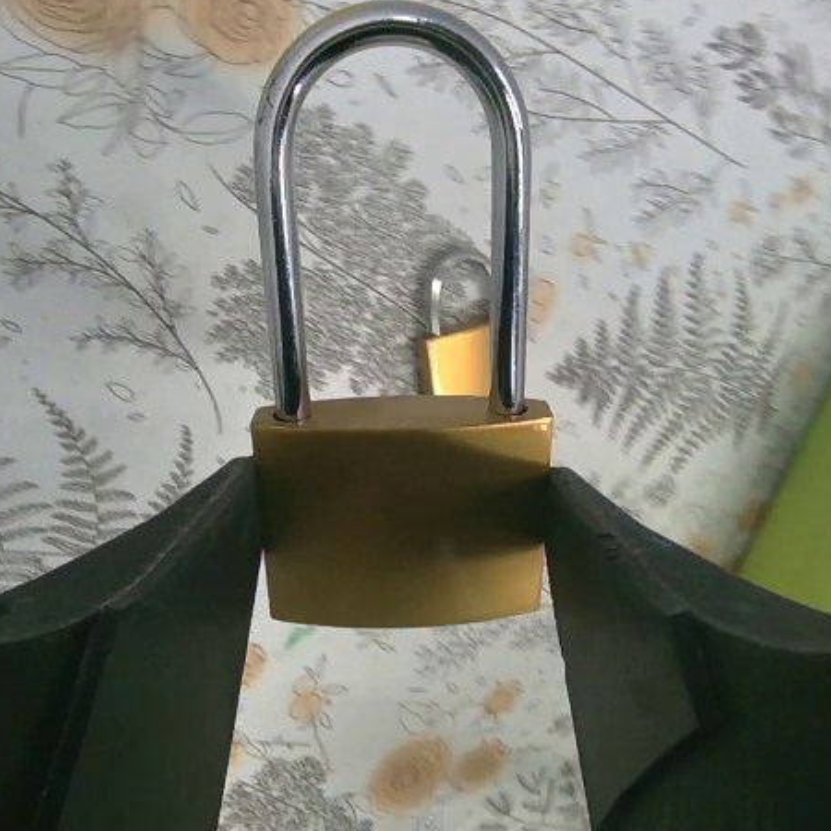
The real width of the brass padlock seen at [401, 503] is roughly 0.05 m.
The longest side of the brass padlock seen at [401, 503] is approximately 0.11 m.
